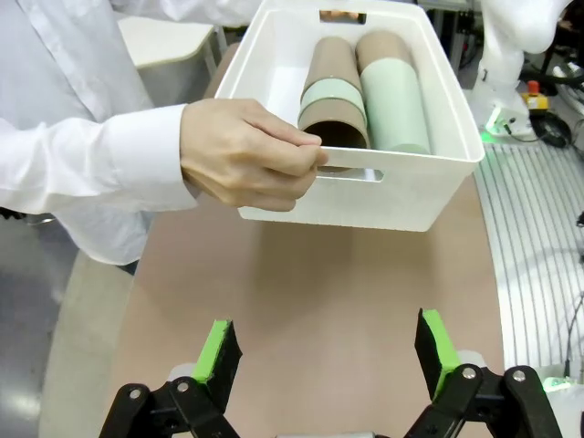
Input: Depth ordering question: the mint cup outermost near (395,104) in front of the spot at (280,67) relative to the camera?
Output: Yes
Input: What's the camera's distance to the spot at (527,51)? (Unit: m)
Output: Looks like 0.551 metres.
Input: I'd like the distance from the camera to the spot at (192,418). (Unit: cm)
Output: Somewhere near 7.7 centimetres.
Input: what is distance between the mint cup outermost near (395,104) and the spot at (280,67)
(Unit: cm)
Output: ~24.6 centimetres
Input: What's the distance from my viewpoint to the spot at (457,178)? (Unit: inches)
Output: It's roughly 10.9 inches from the lens.
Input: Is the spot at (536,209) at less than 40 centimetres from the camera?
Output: No
